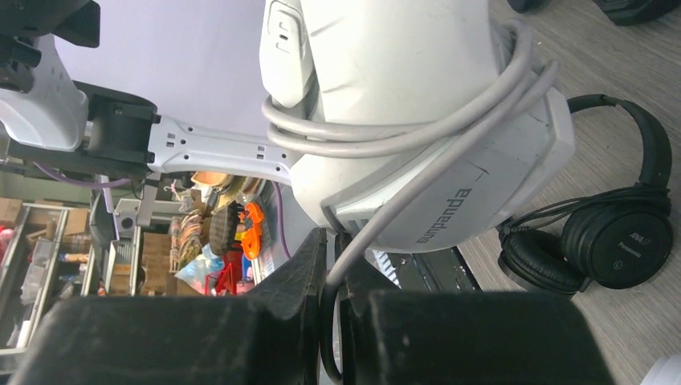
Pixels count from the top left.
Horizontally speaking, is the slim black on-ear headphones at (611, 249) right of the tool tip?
Yes.
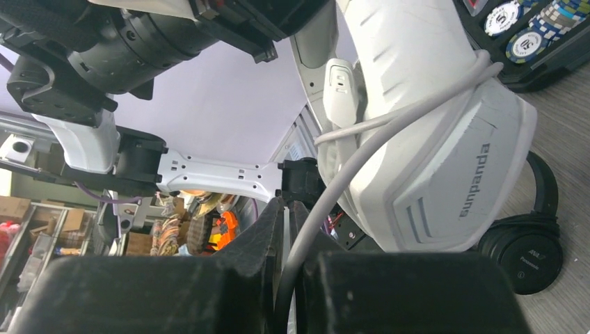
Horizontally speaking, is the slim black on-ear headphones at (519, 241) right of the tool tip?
Yes.
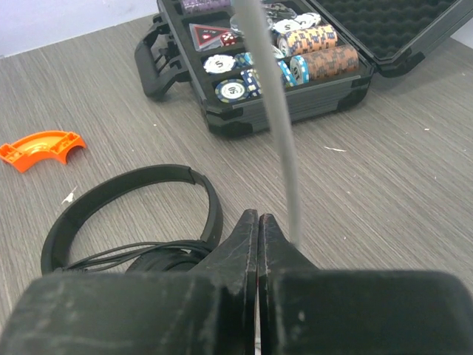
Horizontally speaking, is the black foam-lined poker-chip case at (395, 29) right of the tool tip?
Yes.
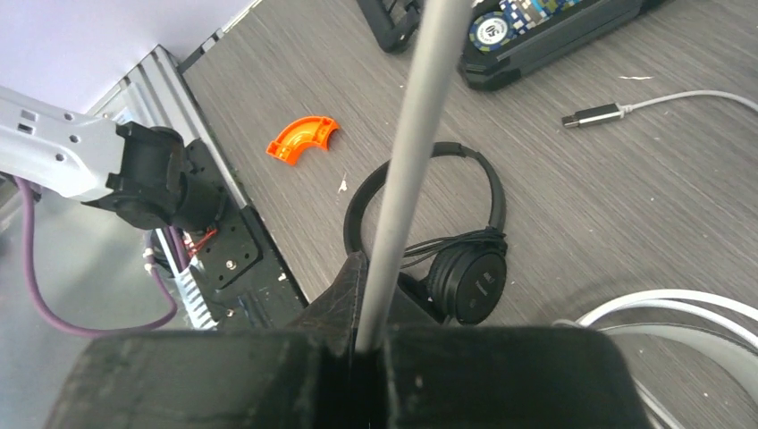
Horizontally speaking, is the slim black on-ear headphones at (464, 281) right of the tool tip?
Yes.
